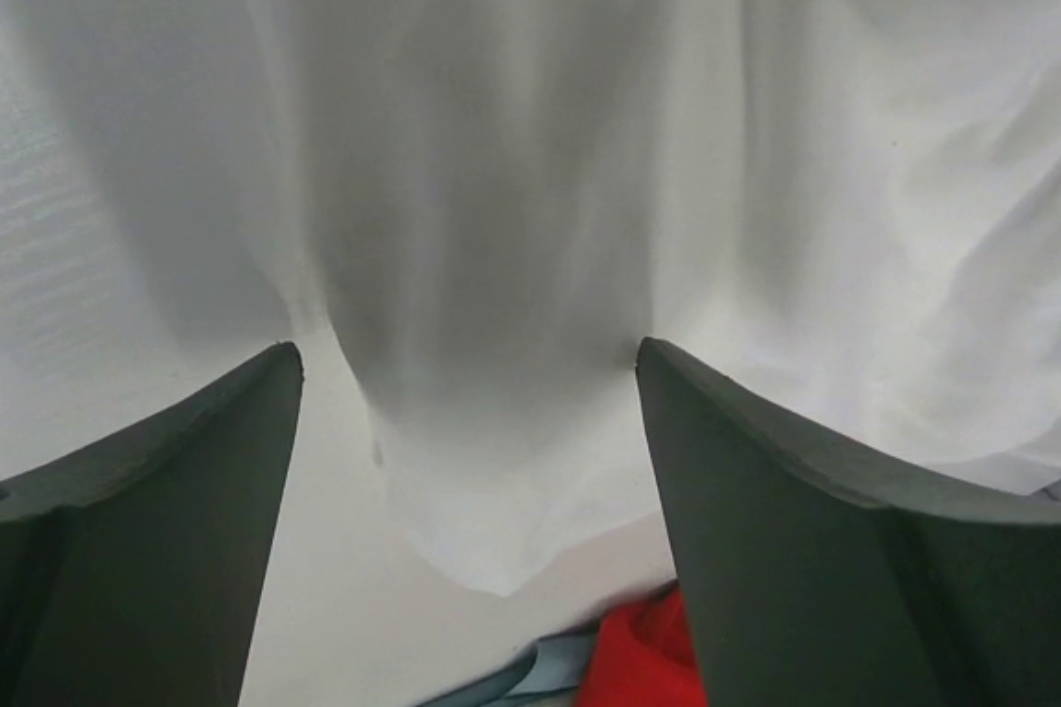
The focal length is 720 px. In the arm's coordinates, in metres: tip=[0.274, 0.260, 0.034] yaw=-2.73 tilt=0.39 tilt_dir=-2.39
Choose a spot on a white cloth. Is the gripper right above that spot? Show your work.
White cloth: pixel (531, 98)
Going straight down, the gripper lands at: (444, 313)
Offset right in the picture: about 0.020 m
Offset up in the picture: about 0.048 m
Picture right, in the arm's axes = (cos(yaw), sin(yaw)) = (cos(-2.73), sin(-2.73)) = (-0.916, -0.400)
Picture up, in the arm's axes = (-sin(yaw), cos(yaw)) = (0.400, -0.916)
Move = offset right * picture right + offset up * picture up = 0.020 * (-0.916, -0.400) + 0.048 * (0.400, -0.916) = (0.001, -0.052) m
Goal = tip + move = (0.274, 0.260) + (0.001, -0.052) = (0.275, 0.208) m
Length of the move = sqrt(0.001^2 + (-0.052)^2) = 0.052 m
Lined up (within 0.02 m)? 0.052 >= 0.02, so no
